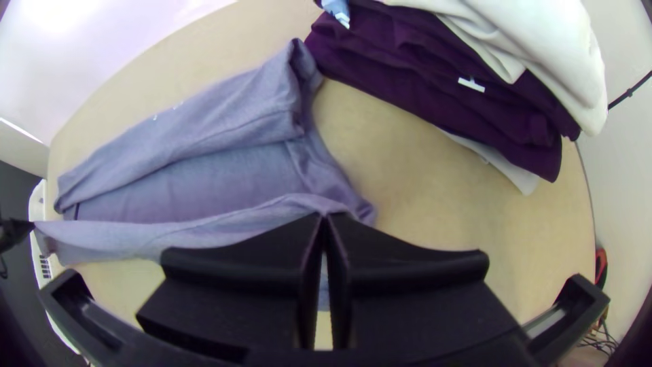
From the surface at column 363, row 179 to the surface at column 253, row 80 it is 159 mm.
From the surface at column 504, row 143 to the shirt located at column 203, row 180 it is 315 mm.
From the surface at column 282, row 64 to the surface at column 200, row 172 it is 151 mm.
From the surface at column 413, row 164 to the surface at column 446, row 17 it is 144 mm.
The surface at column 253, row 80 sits 241 mm from the camera.
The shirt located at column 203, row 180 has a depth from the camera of 237 mm.
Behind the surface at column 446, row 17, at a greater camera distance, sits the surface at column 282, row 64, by 85 mm.
